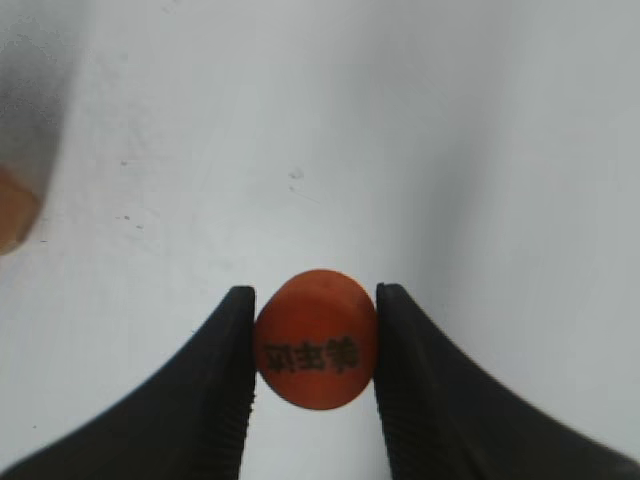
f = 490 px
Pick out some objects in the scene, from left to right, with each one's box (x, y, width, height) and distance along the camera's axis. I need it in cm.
1. orange object: [0, 167, 39, 87], 29.8 cm
2. orange object: [254, 270, 123, 140], 10.5 cm

